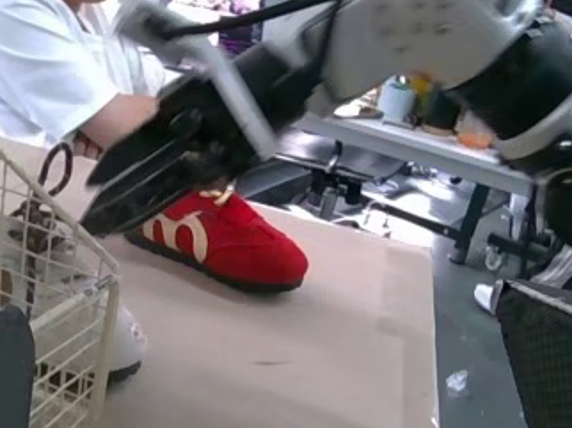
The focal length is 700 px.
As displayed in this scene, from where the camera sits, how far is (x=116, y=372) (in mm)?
376

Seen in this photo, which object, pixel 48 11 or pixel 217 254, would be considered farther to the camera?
pixel 48 11

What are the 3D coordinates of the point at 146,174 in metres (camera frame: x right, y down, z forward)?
(-0.069, -0.020, 0.348)

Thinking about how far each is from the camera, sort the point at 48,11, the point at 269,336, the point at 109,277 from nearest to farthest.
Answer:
the point at 109,277 → the point at 269,336 → the point at 48,11

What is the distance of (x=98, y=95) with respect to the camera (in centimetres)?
99.6

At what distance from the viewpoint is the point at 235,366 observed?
1.418ft

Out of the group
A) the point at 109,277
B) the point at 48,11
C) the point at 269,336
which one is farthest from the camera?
the point at 48,11

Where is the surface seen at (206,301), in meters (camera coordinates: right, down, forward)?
(-0.057, 0.063, 0.506)

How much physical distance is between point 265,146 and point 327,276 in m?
0.267

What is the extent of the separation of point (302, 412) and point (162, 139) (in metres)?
0.177

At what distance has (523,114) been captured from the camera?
0.373m

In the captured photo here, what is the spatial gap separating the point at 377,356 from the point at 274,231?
0.405 ft

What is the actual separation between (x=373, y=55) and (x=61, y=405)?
0.231m

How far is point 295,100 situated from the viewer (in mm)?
358

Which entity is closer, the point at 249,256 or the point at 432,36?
the point at 432,36

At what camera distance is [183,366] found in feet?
1.370

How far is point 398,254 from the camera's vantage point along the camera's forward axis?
26.53 inches

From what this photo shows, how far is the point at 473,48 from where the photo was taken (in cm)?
35.2

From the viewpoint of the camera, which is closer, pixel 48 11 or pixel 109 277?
pixel 109 277

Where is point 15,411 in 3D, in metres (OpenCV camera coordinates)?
(-0.033, 0.024, 0.082)

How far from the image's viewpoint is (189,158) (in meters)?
0.348

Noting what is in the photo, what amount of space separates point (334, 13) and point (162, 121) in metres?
0.097

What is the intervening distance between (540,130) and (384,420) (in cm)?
18.1
